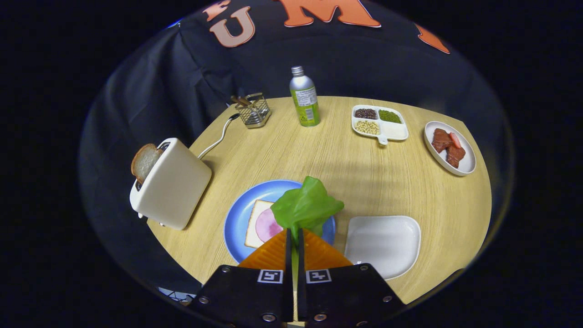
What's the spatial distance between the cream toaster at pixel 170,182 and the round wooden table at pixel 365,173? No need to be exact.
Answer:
About 428 millimetres, straight-line.
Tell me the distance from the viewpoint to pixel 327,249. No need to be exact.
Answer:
Somewhere near 98 millimetres.
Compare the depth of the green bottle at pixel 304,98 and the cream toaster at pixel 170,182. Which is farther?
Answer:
The green bottle.
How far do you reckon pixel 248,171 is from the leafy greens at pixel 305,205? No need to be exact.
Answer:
Best guess: 266 millimetres.
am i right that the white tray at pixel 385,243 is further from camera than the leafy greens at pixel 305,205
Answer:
yes
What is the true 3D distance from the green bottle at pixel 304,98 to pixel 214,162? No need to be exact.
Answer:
It comes to 353 millimetres.
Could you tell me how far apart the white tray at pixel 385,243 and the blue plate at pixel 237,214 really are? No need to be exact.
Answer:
Looks like 288 millimetres.
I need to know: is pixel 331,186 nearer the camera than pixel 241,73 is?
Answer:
yes
